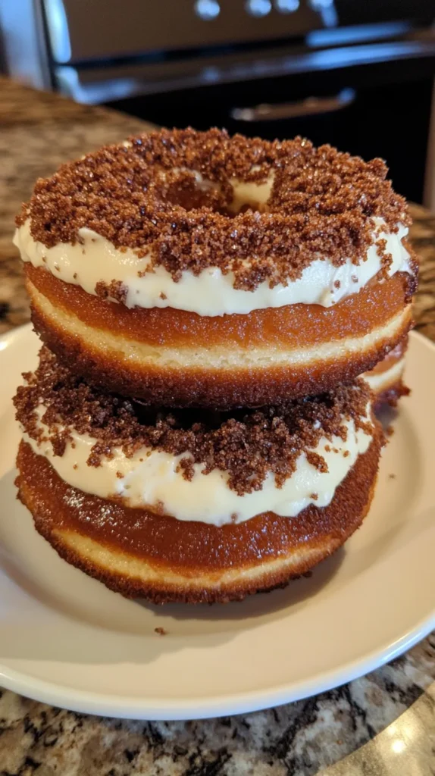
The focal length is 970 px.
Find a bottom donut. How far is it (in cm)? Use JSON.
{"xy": [194, 484], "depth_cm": 22.8}
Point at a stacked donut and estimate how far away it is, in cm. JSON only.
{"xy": [208, 358], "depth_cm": 22.0}
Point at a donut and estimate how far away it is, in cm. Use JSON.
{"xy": [216, 268], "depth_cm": 21.3}
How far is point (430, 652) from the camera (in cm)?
22.4
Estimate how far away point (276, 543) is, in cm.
23.3
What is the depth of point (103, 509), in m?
0.235
